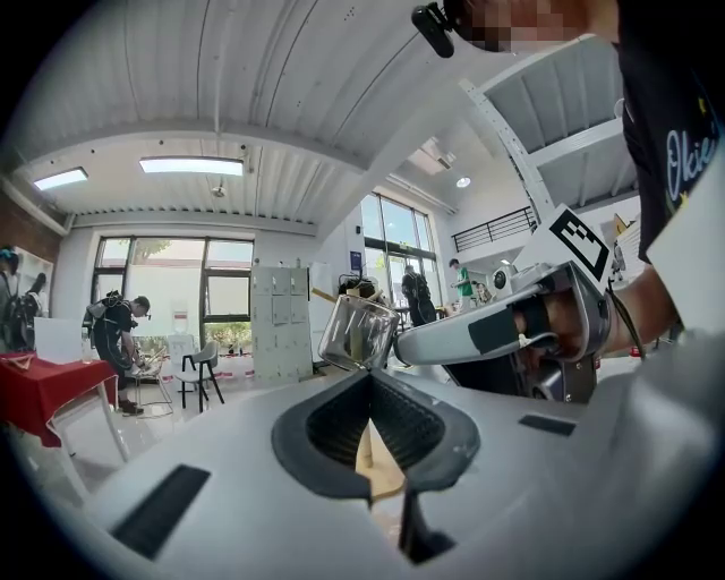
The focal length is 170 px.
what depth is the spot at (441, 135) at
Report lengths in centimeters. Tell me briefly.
Estimated at 356 cm.
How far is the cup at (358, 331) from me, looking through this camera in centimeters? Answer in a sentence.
It's 11 cm away.
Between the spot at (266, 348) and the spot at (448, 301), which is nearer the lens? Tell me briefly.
The spot at (266, 348), I think.
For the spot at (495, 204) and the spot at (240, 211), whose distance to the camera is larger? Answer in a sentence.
The spot at (495, 204) is the more distant one.
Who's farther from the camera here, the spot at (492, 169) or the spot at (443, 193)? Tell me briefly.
The spot at (443, 193).
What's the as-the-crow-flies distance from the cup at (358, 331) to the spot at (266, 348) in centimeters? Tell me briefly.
Around 276 cm.
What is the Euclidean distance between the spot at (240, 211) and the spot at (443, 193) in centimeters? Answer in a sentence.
The distance is about 693 cm.
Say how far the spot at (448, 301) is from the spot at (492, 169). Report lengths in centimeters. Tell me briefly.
approx 521 cm
